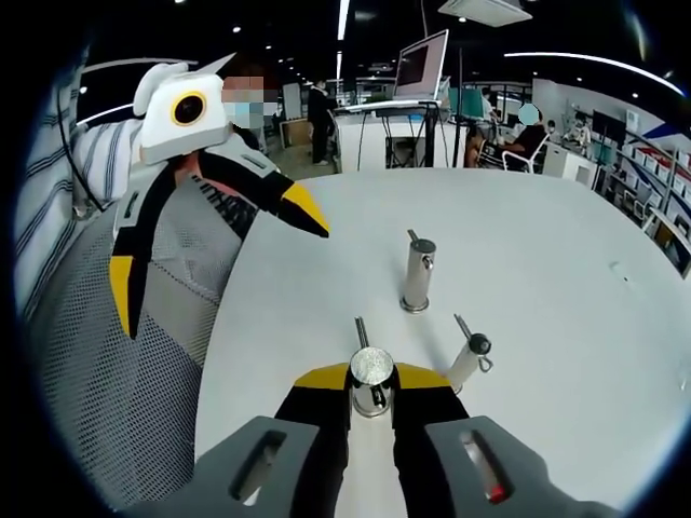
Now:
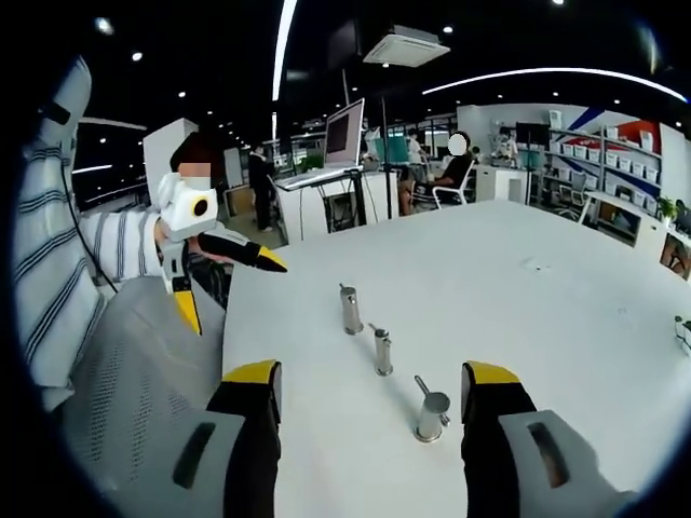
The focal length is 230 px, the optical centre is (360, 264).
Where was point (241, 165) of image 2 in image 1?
[301, 100]
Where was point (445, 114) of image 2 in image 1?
[520, 83]
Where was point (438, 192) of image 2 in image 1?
[508, 157]
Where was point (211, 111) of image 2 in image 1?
[269, 46]
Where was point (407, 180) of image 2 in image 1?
[475, 138]
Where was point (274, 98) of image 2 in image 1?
[340, 37]
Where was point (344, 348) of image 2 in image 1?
[396, 333]
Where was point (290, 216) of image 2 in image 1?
[348, 151]
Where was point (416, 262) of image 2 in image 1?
[500, 225]
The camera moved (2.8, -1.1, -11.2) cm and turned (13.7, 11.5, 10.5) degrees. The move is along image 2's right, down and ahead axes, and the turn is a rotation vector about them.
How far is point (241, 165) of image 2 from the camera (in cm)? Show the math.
In image 1: (301, 100)
Lens distortion: too large to triangulate
Depth by eye: about 458.4 cm
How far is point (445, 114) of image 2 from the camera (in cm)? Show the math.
In image 1: (520, 83)
Lens distortion: too large to triangulate
Depth by eye: about 488.6 cm
